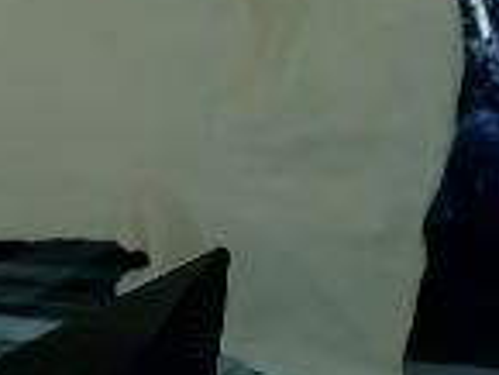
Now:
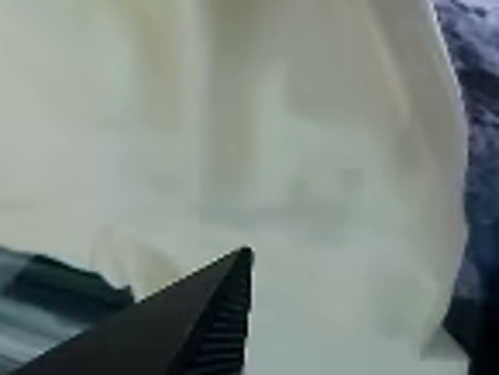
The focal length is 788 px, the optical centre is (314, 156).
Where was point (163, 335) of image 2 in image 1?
on the gripper
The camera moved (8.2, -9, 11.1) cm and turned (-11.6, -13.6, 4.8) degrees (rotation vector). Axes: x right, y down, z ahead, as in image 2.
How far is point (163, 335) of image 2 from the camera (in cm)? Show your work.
Match in image 1: it moves with the camera, so can't triangulate
Estimated depth ≈ 12.2 cm
